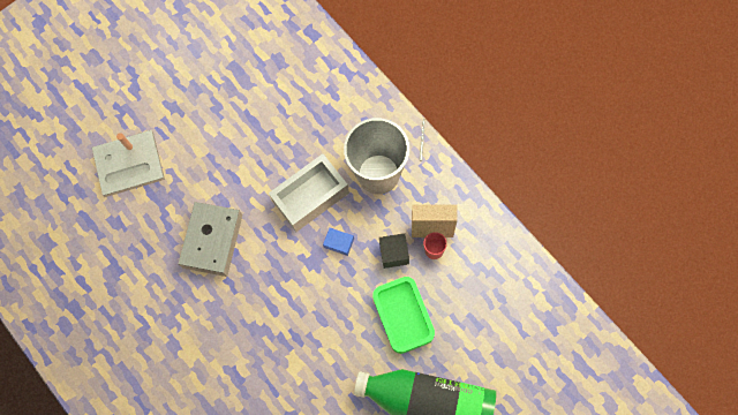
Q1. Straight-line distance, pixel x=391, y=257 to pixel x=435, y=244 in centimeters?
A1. 6.8 cm

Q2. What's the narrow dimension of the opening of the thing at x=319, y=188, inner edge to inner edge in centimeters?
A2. 4.0 cm

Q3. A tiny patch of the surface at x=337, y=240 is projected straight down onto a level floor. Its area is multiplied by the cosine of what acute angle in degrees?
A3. 0°

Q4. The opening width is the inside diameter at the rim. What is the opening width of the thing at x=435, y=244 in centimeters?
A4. 2.8 cm

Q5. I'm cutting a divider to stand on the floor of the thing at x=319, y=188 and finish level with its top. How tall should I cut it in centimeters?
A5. 3.2 cm

